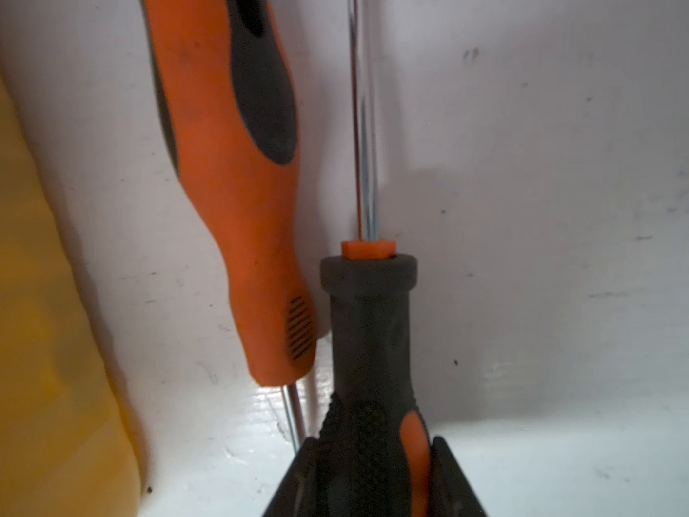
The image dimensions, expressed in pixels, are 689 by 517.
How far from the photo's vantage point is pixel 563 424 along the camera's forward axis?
9.6 centimetres

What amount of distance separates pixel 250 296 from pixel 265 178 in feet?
0.090

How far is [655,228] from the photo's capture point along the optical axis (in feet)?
0.266

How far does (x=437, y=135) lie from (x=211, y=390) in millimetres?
104

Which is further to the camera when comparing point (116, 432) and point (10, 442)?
point (116, 432)

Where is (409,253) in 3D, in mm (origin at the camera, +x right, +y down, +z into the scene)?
(19, -1, 93)

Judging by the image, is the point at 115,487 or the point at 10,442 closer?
the point at 10,442

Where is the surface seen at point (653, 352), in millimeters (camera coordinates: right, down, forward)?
(89, 25, 87)

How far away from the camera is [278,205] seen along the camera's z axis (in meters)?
0.077

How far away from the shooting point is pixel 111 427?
0.362 ft

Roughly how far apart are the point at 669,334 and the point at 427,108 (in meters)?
0.090

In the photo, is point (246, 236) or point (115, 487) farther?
point (115, 487)

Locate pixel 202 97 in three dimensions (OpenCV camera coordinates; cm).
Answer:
(-2.7, -2.9, 6.7)

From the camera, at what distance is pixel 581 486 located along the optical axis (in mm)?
99

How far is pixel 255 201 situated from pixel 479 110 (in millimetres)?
60

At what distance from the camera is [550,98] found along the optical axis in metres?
0.080

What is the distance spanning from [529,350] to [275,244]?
0.078 meters

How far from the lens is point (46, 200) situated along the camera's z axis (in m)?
0.104

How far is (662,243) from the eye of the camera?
8.1 cm

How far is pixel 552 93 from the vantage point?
7.9 centimetres

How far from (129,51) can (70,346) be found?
0.079 meters
